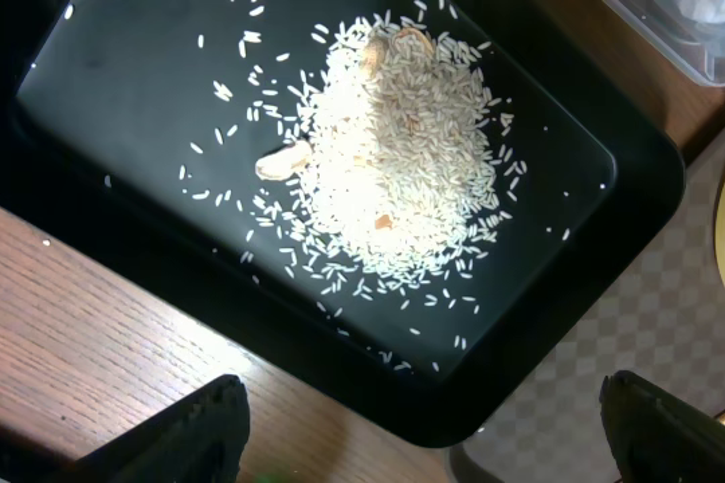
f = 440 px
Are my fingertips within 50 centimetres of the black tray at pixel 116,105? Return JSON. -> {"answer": true}
